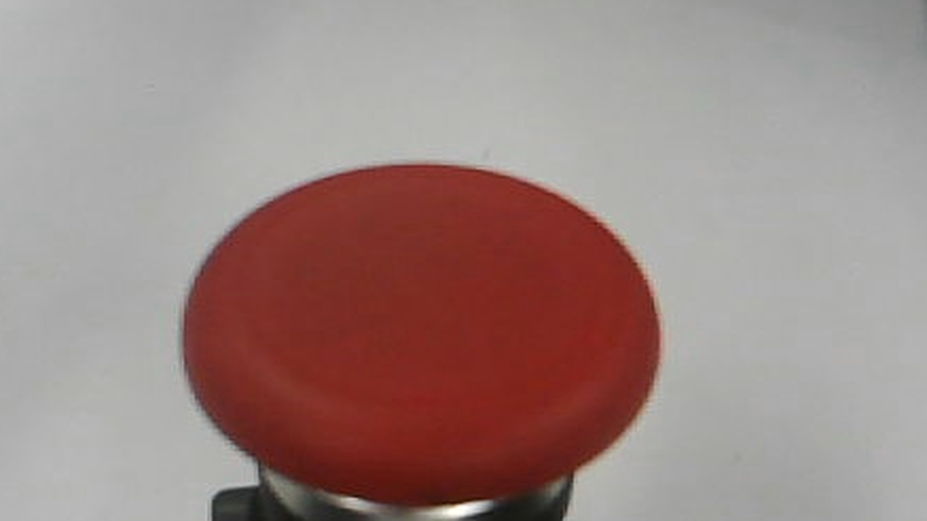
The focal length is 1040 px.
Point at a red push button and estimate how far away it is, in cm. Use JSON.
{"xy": [417, 335], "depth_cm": 8.0}
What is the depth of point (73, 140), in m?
0.220
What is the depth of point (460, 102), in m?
0.244
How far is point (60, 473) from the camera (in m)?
0.178
